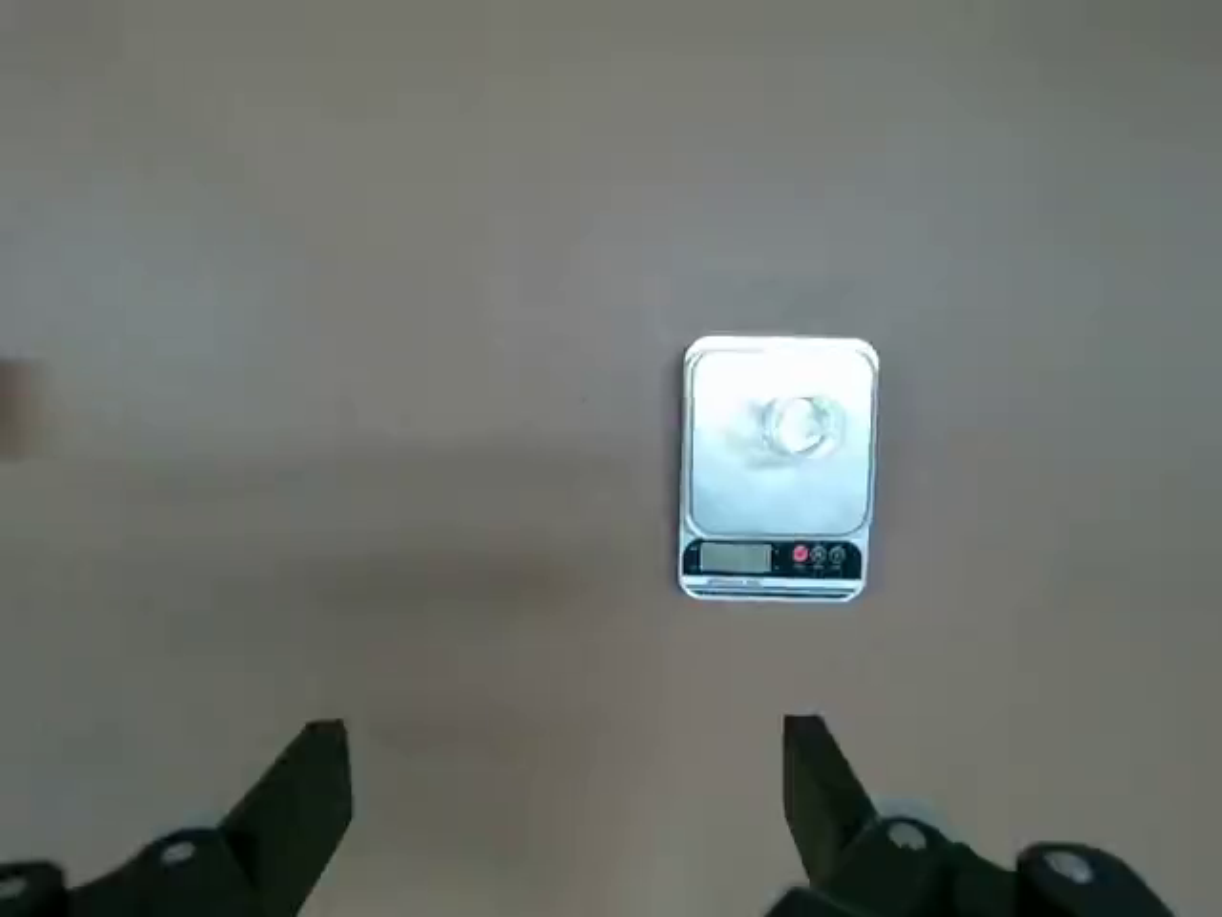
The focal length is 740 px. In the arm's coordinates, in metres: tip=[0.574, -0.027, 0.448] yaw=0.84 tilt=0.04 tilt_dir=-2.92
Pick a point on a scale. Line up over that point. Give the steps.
Scale: at (778, 409)
Where the gripper would land: (620, 478)
Error right in the image ≈ 0.118 m
Error up in the image ≈ 0.054 m
Image right, in the arm's axes = (cos(yaw), sin(yaw)) = (cos(0.84), sin(0.84)) = (0.667, 0.745)
Image up, in the arm's axes = (-sin(yaw), cos(yaw)) = (-0.745, 0.667)
Move = error right × image right + error up × image up = 0.118 × (0.667, 0.745) + 0.054 × (-0.745, 0.667) = (0.038, 0.124) m
Goal = tip + move = (0.574, -0.027) + (0.038, 0.124) = (0.612, 0.097) m
Distance to move = √(0.038² + 0.124²) = 0.130 m
Lined up to begin with (within 0.02 m)? 0.130 ≥ 0.02, so no
